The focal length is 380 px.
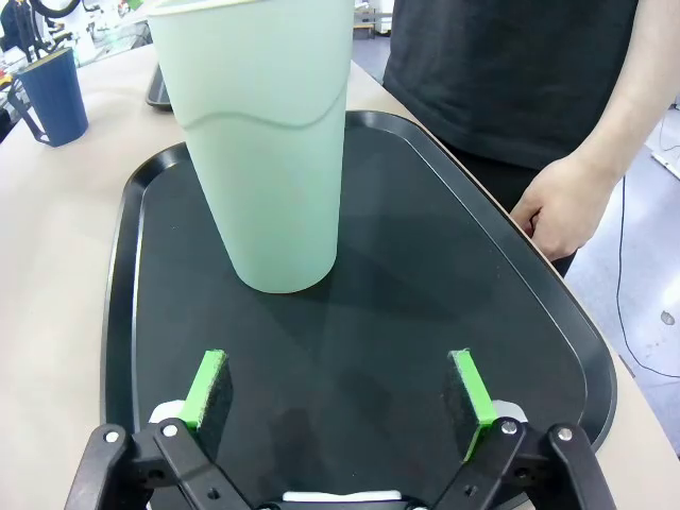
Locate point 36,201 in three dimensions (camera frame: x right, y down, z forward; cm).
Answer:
(-32.7, -6.7, 31.5)

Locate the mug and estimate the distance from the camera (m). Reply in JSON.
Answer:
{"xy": [49, 96], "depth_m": 0.334}

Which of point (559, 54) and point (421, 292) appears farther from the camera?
point (559, 54)

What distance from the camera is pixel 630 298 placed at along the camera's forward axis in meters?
1.28

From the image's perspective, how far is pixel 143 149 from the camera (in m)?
0.36

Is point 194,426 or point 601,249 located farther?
point 601,249

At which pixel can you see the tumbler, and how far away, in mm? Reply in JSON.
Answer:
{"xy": [266, 150], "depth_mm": 148}

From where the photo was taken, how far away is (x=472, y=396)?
0.339 feet

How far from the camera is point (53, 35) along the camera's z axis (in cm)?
143.9

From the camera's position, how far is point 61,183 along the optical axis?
0.33 meters

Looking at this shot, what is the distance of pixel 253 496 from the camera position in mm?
148

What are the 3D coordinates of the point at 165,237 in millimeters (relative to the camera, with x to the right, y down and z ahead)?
(-130, -20, 264)

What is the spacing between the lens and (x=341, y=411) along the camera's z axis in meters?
0.18

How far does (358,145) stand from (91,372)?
0.28 metres

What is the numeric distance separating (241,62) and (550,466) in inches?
6.06

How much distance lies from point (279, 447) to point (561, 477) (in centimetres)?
12.8

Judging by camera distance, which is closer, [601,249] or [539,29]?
[539,29]

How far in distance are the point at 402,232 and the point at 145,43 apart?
6.444 feet

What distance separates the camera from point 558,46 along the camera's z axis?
0.27 meters
